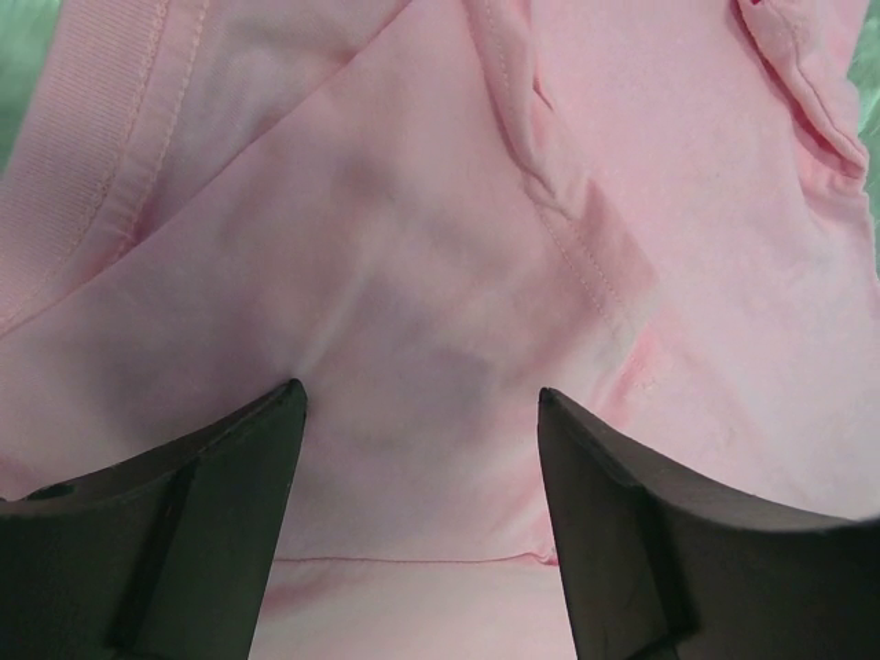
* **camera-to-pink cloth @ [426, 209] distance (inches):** 6
